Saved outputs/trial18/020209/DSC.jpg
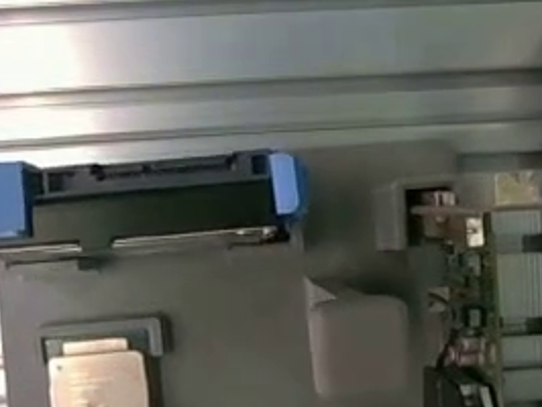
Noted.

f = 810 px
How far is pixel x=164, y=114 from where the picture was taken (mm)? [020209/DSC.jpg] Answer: 381
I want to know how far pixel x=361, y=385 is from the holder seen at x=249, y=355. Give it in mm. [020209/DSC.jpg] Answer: 141
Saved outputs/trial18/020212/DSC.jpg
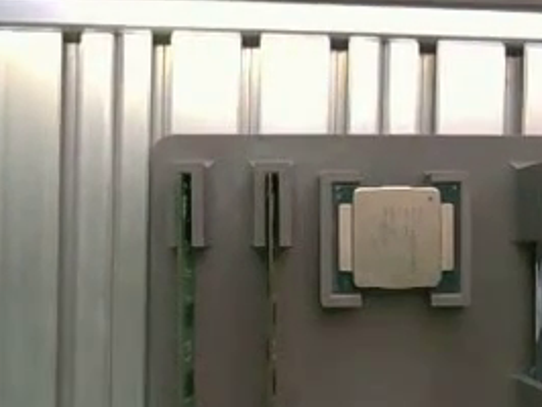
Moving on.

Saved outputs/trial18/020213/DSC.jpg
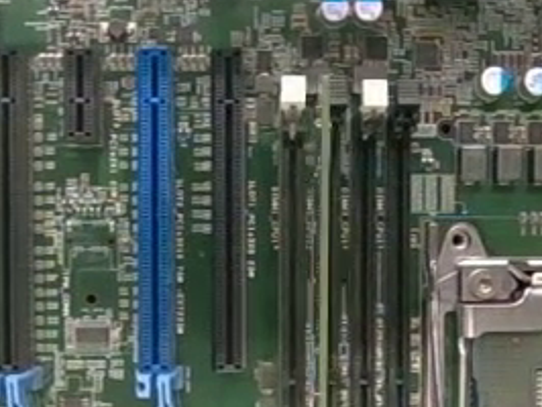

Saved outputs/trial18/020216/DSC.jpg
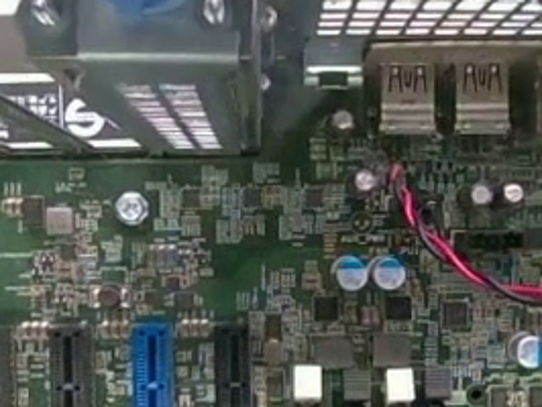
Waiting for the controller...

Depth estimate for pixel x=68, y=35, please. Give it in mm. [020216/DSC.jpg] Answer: 101
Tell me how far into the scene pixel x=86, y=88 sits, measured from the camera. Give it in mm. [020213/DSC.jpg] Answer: 226
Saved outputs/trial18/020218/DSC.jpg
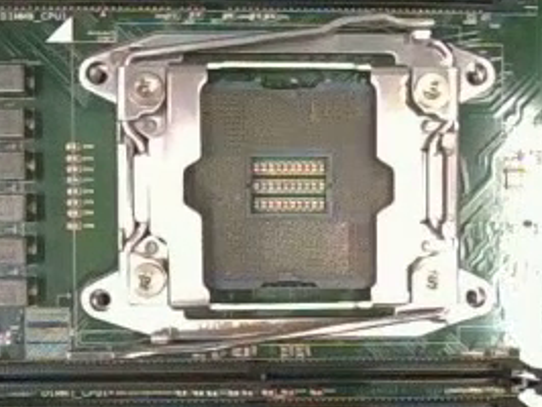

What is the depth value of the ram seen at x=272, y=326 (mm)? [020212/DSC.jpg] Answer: 345
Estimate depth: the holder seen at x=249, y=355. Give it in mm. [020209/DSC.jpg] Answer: 368
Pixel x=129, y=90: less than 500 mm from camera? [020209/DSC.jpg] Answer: Yes
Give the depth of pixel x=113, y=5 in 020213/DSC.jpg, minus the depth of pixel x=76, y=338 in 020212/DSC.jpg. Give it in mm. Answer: -120
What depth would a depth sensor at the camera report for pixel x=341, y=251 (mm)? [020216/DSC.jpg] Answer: 209
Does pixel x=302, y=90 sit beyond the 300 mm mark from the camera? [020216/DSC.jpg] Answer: No
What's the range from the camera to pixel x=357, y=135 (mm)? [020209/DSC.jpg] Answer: 382
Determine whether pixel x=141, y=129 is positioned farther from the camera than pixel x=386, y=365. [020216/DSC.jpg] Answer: No
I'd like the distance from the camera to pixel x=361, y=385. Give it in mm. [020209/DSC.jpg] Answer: 232
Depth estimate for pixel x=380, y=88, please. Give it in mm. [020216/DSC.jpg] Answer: 197
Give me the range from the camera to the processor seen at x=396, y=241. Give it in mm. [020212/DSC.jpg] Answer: 340
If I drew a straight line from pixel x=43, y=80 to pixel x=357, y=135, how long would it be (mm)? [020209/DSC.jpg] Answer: 149
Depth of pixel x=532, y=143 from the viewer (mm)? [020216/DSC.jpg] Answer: 195
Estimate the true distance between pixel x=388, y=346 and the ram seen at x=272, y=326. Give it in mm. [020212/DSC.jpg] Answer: 52
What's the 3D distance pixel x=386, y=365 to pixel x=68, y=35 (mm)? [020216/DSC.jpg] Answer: 129
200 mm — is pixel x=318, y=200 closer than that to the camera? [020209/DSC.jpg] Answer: No
